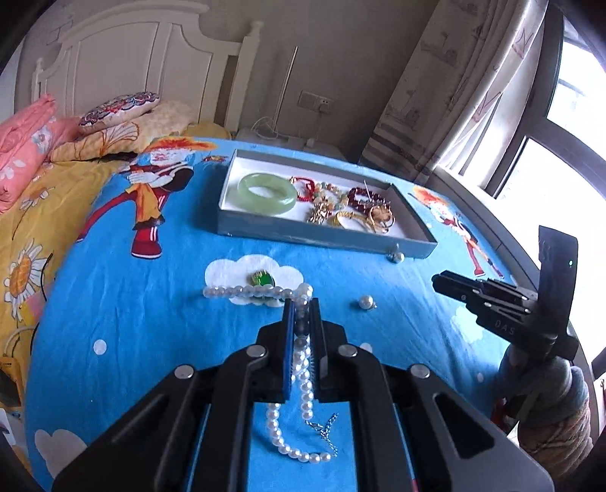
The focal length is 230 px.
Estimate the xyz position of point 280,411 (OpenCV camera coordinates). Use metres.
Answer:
(-0.015, 0.109, 0.130)

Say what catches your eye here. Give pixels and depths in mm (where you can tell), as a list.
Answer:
- green pendant [261,279]
- tray [321,236]: 251 mm
- pearl necklace [303,375]

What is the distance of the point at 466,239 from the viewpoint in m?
0.437

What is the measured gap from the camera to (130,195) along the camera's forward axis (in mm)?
234

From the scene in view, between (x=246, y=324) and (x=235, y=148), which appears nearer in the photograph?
(x=246, y=324)

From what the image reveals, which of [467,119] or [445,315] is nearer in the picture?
[445,315]

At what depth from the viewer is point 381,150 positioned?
2.938ft

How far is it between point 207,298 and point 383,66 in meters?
1.295

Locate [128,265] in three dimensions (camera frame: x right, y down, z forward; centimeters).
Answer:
(-15.9, 1.4, 17.1)

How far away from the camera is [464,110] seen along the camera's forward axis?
523 mm

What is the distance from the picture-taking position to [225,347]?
15.3 cm

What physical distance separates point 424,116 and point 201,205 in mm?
949

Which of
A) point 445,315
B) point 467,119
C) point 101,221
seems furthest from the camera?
point 467,119

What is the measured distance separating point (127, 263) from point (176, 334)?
0.288 feet

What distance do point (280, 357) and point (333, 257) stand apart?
0.195 m

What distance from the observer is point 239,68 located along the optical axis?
78.5 cm

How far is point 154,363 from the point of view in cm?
12.4

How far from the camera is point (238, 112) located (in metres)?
0.940
